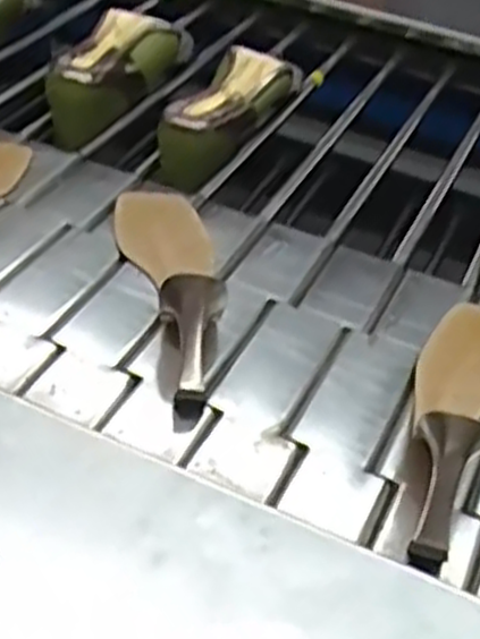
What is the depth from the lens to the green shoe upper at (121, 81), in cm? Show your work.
Opposite edges: (54, 140), (185, 30)
Real size parallel to the image plane ≈ 18.0 cm
Size in the image = √((185 − 54)² + (140 − 30)²) = 171 px
Focal length ≈ 850 px
Distance = focal length × real size ÷ size in the image = 850 × 18.0 ÷ 171 = 89.5 cm
